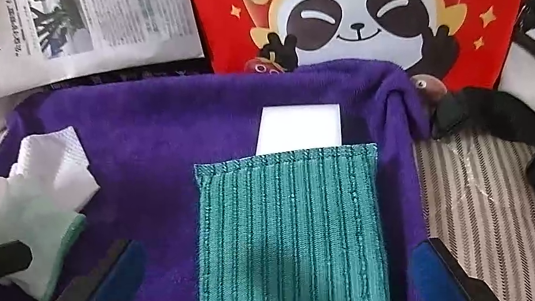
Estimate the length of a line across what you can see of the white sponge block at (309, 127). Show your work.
Real size ≈ 5.0 cm
Opposite edges: (258, 131), (341, 126)
Size in the image = √((341 - 258)² + (131 - 126)²) = 83 px
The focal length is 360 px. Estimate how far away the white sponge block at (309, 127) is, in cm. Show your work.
Distance = focal length × real size / size in the image = 360 × 5.0 / 83 = 21.7 cm
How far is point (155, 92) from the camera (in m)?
0.265
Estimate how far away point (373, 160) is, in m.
0.166
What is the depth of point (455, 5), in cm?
19.4
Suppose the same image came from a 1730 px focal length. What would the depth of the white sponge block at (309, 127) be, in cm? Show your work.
Distance = focal length × real size / size in the image = 1730 × 5.0 / 83 = 104.2 cm
